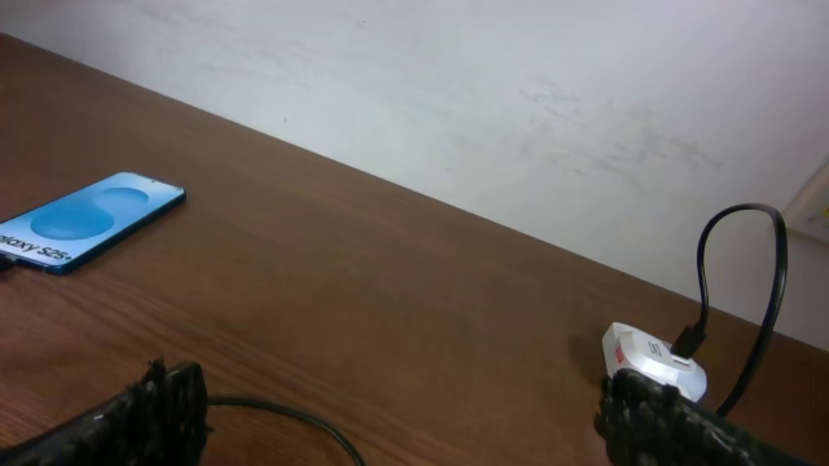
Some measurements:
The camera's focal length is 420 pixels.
Along where the gripper points, the separation between its tips and the phone is 232 mm.
Compared with the fingertips, the phone sits off to the side by 285 mm left.
